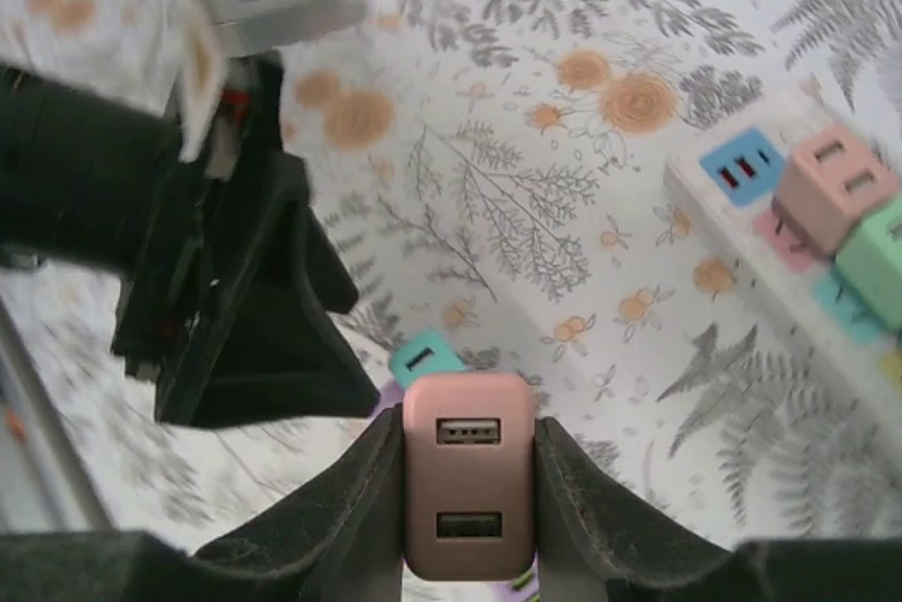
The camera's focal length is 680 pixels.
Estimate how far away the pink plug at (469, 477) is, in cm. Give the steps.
Physical size ≈ 4.0 cm
Endpoints: (469, 372), (469, 580)
Size in pixels = 580 − 372 = 208 px
Depth = focal length × physical size ÷ size in pixels = 680 × 4.0 ÷ 208 = 13.1 cm
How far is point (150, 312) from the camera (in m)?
0.215
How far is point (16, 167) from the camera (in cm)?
19.0
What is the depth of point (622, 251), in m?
0.362
